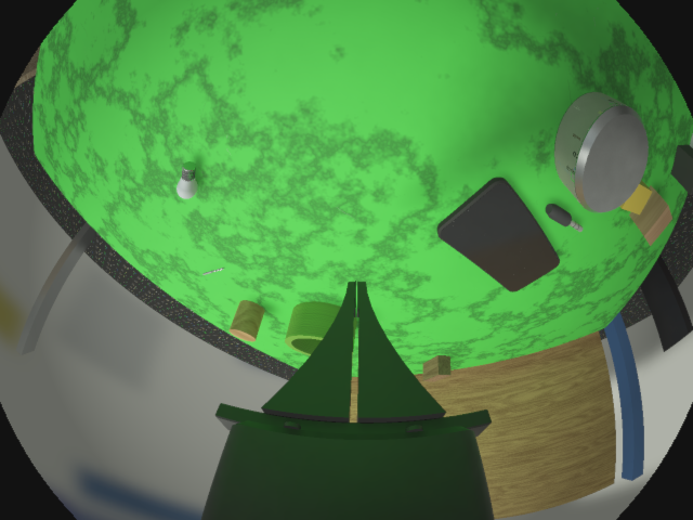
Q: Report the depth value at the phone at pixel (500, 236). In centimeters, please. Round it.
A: Somewhere near 16 centimeters.
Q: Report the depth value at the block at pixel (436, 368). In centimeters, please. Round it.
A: Somewhere near 40 centimeters.
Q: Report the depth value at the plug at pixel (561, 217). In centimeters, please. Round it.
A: Somewhere near 13 centimeters.
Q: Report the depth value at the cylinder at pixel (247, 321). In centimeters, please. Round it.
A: Somewhere near 30 centimeters.
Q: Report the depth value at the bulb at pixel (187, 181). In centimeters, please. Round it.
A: Somewhere near 15 centimeters.
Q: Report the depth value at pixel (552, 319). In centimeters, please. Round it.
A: Somewhere near 28 centimeters.
